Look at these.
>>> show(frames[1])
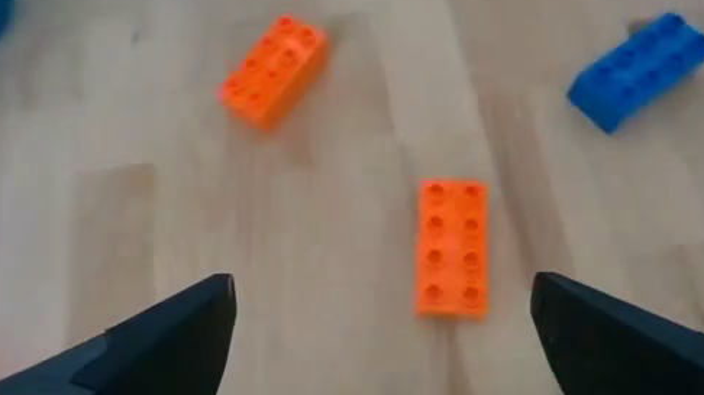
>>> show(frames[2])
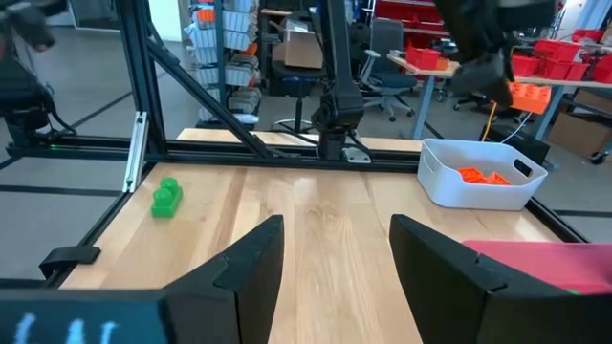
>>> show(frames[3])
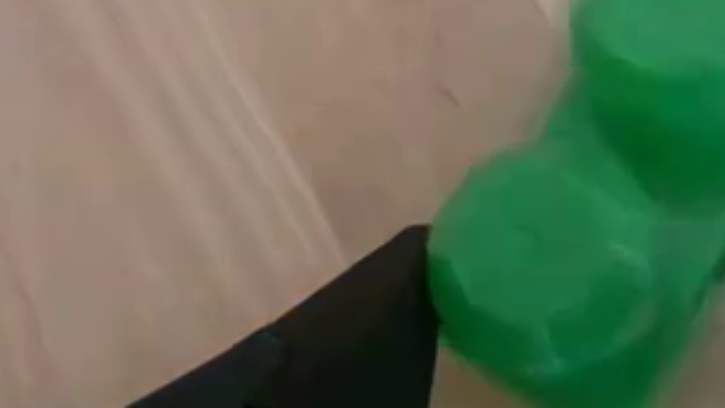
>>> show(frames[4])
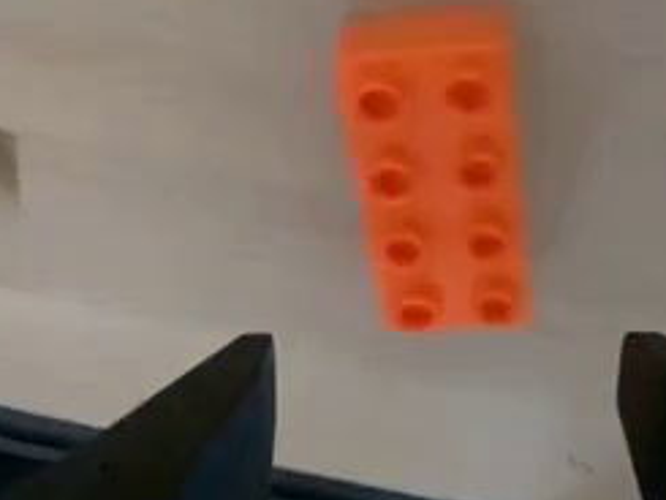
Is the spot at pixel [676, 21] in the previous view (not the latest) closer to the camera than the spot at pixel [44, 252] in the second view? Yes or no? Yes
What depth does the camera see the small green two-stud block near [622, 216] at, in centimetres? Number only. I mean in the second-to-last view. 8.4
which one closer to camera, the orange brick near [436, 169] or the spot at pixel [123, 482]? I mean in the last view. spot at pixel [123, 482]
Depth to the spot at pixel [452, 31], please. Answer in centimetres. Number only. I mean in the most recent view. 15.6
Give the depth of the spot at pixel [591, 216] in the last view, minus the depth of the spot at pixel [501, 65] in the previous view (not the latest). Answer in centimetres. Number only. 7.0
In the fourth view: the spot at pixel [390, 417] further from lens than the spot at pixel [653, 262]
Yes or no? Yes
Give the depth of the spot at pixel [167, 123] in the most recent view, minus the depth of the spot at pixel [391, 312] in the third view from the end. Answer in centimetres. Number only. -16.5
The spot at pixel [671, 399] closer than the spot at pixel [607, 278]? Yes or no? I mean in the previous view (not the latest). No
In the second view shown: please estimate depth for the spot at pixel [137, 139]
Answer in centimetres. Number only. 54.9
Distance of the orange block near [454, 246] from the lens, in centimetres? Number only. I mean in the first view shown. 21.6
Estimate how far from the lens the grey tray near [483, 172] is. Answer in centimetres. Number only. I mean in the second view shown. 62.6
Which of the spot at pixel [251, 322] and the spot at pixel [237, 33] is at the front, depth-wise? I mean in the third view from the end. spot at pixel [251, 322]
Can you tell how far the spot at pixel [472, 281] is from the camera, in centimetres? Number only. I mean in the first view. 21.0
